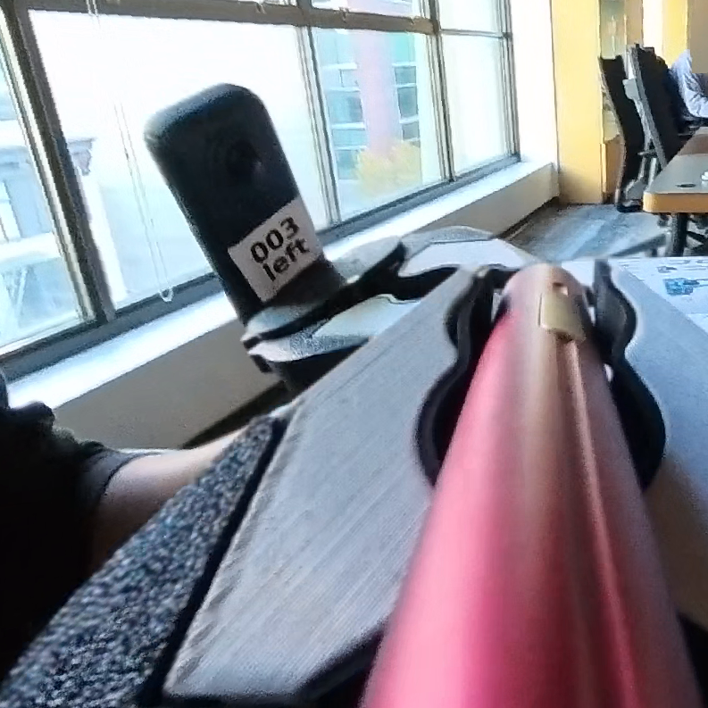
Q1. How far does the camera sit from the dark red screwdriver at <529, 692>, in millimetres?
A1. 47 millimetres

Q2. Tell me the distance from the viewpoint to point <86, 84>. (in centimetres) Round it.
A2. 217 centimetres

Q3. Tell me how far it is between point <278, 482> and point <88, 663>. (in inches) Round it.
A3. 1 inch

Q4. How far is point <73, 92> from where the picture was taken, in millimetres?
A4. 2140 millimetres

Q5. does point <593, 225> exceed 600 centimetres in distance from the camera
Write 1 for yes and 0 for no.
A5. 0

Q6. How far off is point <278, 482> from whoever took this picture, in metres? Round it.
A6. 0.09 metres

